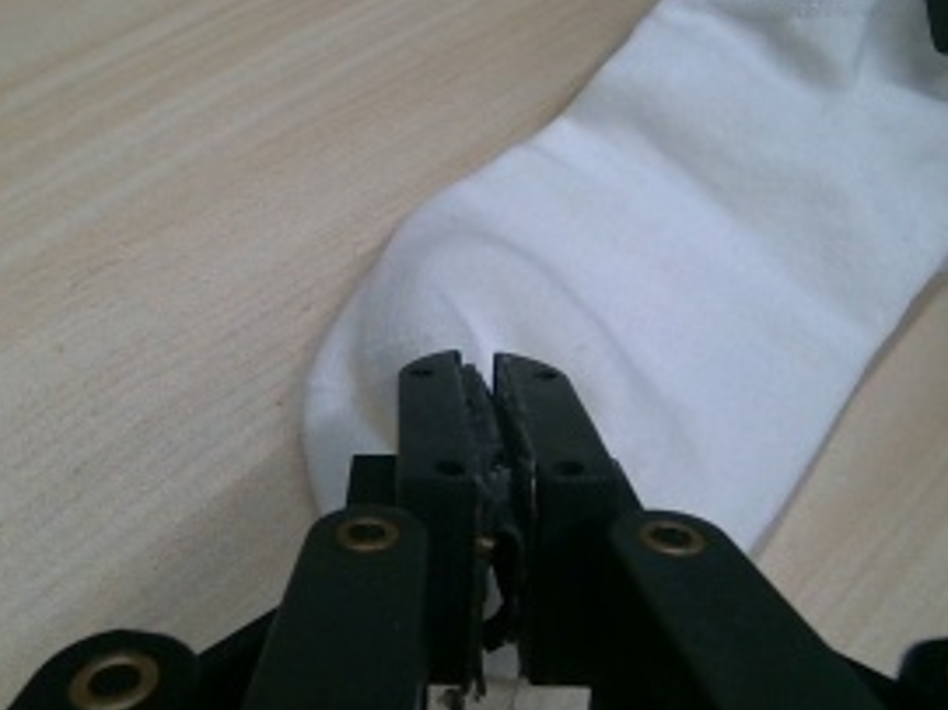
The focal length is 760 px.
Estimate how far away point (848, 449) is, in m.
0.15
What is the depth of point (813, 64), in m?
0.17
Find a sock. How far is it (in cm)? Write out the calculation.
Location: (694, 250)
Edges: (511, 152), (841, 405)
Apparent span = √((841 - 511)² + (405 - 152)²) = 416 px
Actual span ≈ 8.1 cm
Distance = focal length · actual span / apparent span = 760 · 8.1 / 416 = 14.8 cm
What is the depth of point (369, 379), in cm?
11.3
